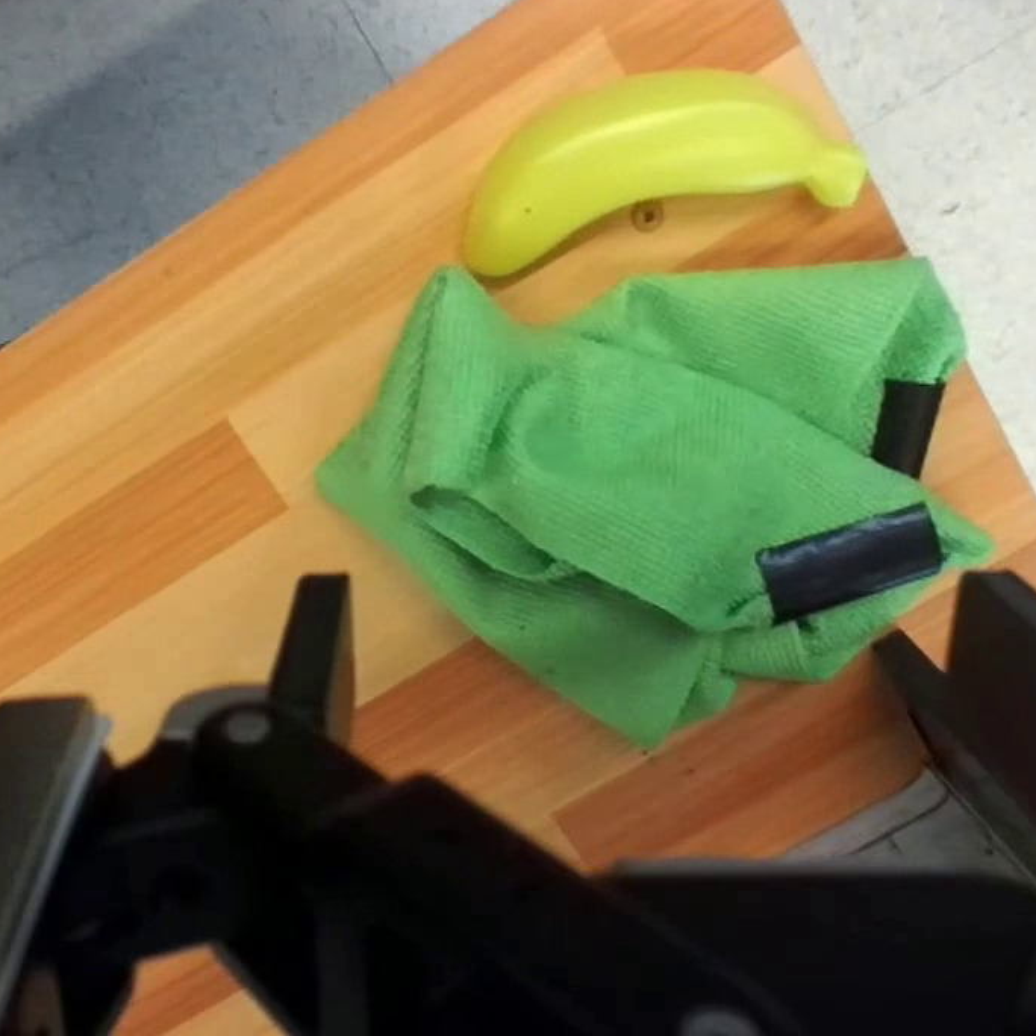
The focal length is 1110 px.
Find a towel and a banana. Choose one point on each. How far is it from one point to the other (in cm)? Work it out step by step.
Towel: pixel (624, 467), depth ≈ 27.8 cm
Banana: pixel (661, 144), depth ≈ 28.1 cm
Difference in the image plane ≈ 8.2 cm
Depth difference = 28.1 - 27.8 = 0.3 cm
Total distance = √(difference in the image plane² + depth difference²) = √(8.2² + 0.3²) = 8.2 cm
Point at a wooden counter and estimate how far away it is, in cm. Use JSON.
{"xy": [108, 505], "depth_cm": 31.6}
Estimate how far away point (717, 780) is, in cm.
34.7
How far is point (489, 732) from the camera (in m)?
0.34
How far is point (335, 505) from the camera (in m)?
0.31
